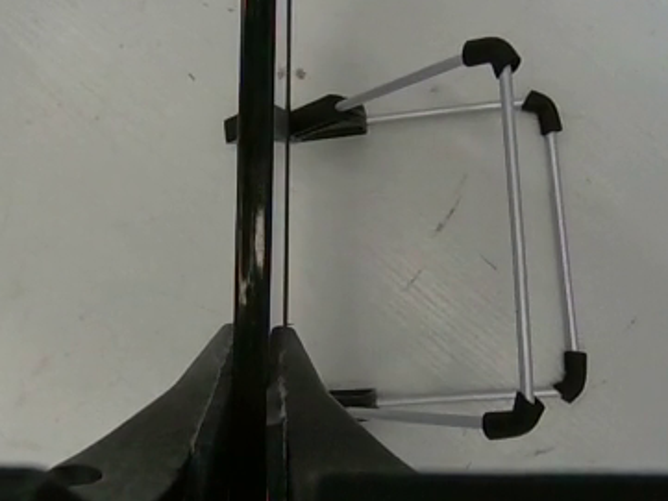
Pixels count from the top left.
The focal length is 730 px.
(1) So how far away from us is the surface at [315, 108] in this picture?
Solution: Looking through the camera, the surface at [315, 108] is about 36.5 cm away.
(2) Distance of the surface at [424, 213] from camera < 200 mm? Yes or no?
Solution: No
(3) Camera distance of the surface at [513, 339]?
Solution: The surface at [513, 339] lies at roughly 37.5 cm from the camera.
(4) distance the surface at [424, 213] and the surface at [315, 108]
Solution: The Euclidean distance from the surface at [424, 213] to the surface at [315, 108] measures 8.0 cm.
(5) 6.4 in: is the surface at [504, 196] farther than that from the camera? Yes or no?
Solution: Yes
